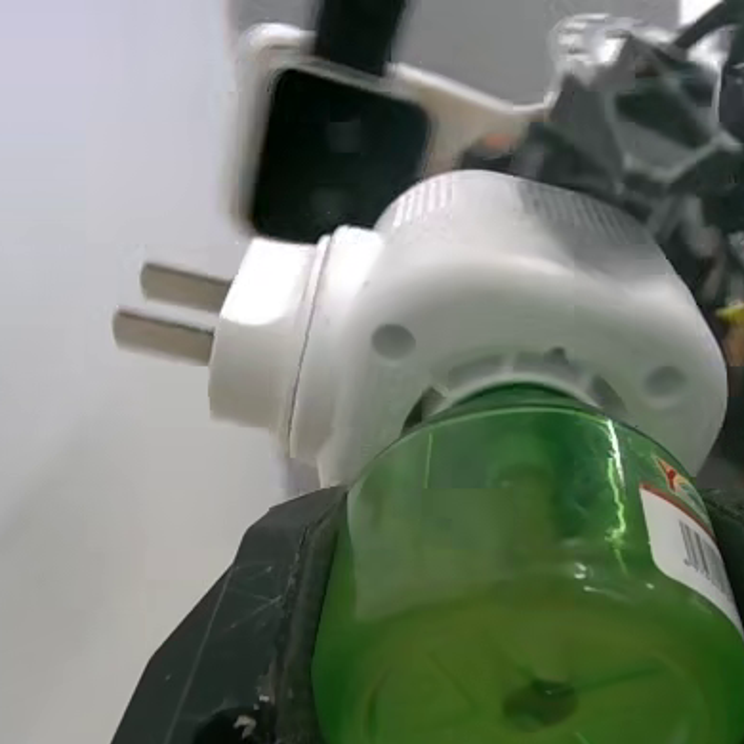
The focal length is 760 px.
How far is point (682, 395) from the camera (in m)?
0.110
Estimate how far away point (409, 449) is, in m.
0.083
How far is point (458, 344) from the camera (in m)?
0.102
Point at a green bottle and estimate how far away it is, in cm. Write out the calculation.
Position in the image: (531, 659)
Opposite edges: (314, 673), (719, 555)
Size in pixels = √((719 - 314)² + (673 - 555)²) = 422 px
Physical size ≈ 4.1 cm
Depth = focal length · physical size / size in pixels = 760 · 4.1 / 422 = 7.4 cm
